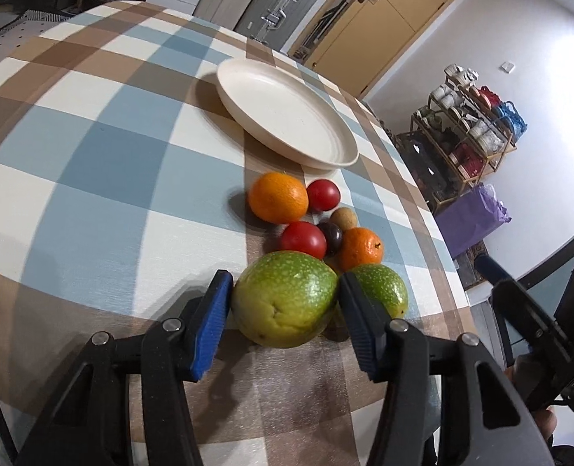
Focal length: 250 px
<question>Along the viewing direction, how far away is the surface at [454, 45]?</question>
<answer>The surface at [454, 45] lies at roughly 1.43 m from the camera.</answer>
<question>What is the distance between the camera and the surface at [394, 306]?</question>
<answer>Seen from the camera, the surface at [394, 306] lies at a depth of 0.14 m.</answer>
<question>Nearer to camera: the surface at [406, 149], or the surface at [444, 161]?</question>
<answer>Between the surface at [406, 149] and the surface at [444, 161], the one closer to the camera is the surface at [406, 149].</answer>
<question>How long would a straight line from the surface at [397, 243] to the surface at [394, 306] be?</question>
<answer>The distance of the surface at [397, 243] from the surface at [394, 306] is about 0.16 m.</answer>
<question>I need to know which is nearer the camera, the surface at [397, 243] or the surface at [344, 21].</question>
<answer>Of the two, the surface at [397, 243] and the surface at [344, 21], the one nearest the camera is the surface at [397, 243].</answer>
